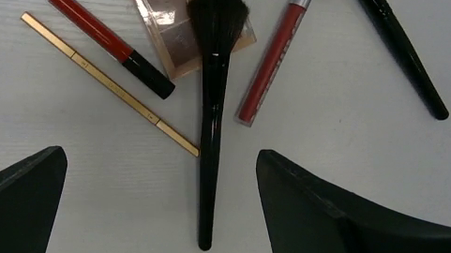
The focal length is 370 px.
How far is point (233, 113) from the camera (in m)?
0.272
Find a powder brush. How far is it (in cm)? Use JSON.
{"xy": [206, 155], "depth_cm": 26.3}
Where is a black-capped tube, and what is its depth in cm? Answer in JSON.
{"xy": [108, 40], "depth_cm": 23.8}
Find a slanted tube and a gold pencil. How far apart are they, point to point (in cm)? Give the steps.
Slanted tube: pixel (272, 66), depth ≈ 26.1 cm
Gold pencil: pixel (108, 83), depth ≈ 24.8 cm
Offset across the image ≈ 11.5 cm
Depth offset = 26.1 − 24.8 = 1.3 cm
Distance = √(offset across the image² + depth offset²) = √(11.5² + 1.3²) = 11.6 cm
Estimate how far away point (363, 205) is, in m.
0.087
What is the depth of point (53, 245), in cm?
26.7
